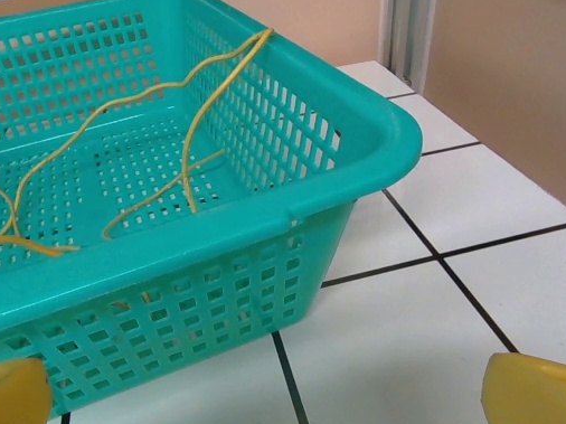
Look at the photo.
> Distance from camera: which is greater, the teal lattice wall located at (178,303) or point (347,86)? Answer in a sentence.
Of the teal lattice wall located at (178,303) and point (347,86), the more distant from the viewpoint is point (347,86).
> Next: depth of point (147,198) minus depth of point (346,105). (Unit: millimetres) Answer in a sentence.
The additional distance from the camera to point (147,198), beyond point (346,105), is 131 millimeters.
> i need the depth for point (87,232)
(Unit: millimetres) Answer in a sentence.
Point (87,232) is at a depth of 283 millimeters.
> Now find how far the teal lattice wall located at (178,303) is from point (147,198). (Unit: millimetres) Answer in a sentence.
A string stretched from point (147,198) to the teal lattice wall located at (178,303) would measure 172 millimeters.
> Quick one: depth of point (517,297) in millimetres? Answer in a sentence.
Point (517,297) sits 225 millimeters from the camera.
